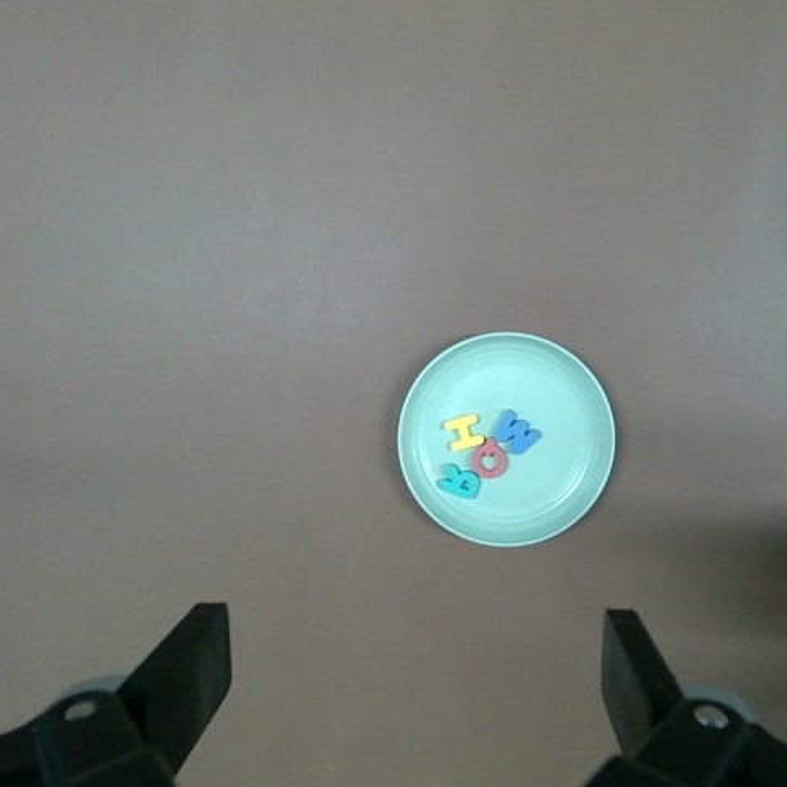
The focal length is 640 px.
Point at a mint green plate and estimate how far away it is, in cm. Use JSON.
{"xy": [487, 376], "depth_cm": 60.2}
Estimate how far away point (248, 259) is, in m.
0.606
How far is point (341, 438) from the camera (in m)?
0.618
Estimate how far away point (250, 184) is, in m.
0.599
